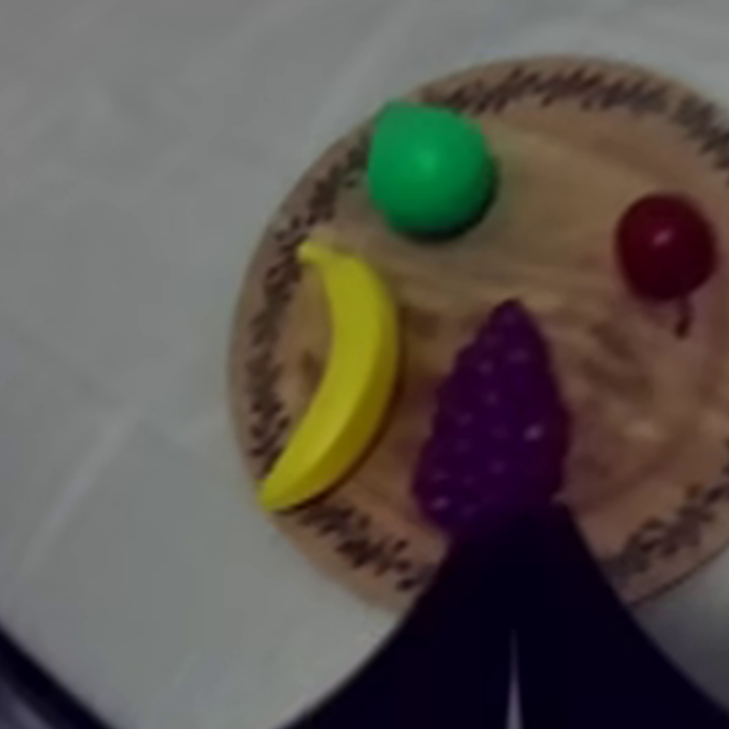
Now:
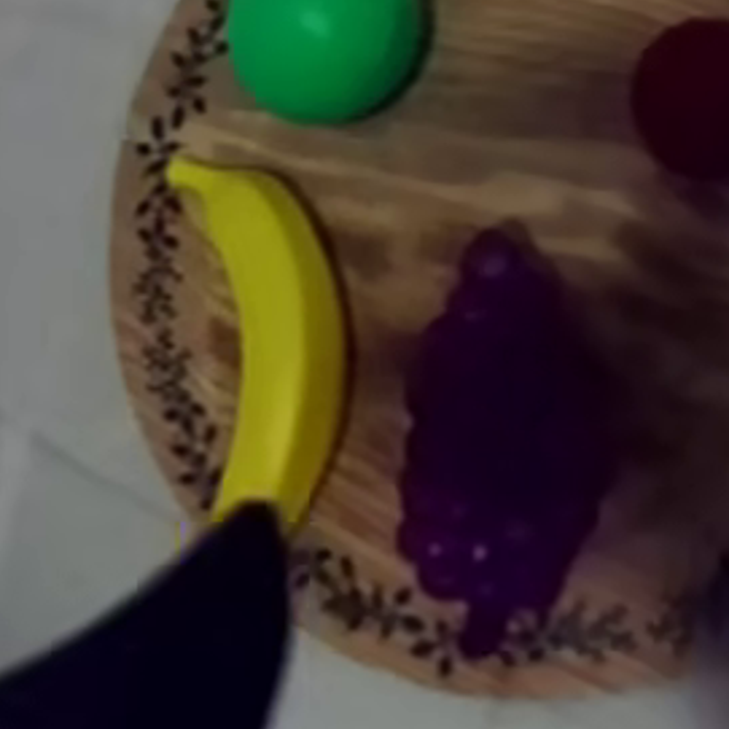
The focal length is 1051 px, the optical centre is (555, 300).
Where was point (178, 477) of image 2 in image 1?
[250, 450]
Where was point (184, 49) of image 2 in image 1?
[325, 179]
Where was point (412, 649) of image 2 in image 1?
[397, 584]
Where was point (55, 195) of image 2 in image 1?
[203, 258]
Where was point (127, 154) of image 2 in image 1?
[268, 237]
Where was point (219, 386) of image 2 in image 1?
[299, 392]
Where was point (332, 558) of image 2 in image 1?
[353, 516]
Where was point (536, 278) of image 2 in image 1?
[538, 326]
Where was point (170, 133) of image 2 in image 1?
[304, 228]
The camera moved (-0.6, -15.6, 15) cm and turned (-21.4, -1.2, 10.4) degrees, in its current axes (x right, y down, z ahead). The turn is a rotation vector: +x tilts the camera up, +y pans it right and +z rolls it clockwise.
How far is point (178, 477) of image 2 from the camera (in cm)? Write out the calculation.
Same point in image 1: (250, 450)
Lens distortion: too large to triangulate
Depth by eye ≈ 36.8 cm
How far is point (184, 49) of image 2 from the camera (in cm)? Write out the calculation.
Same point in image 1: (325, 179)
Lens distortion: too large to triangulate
Depth by eye ≈ 36.8 cm
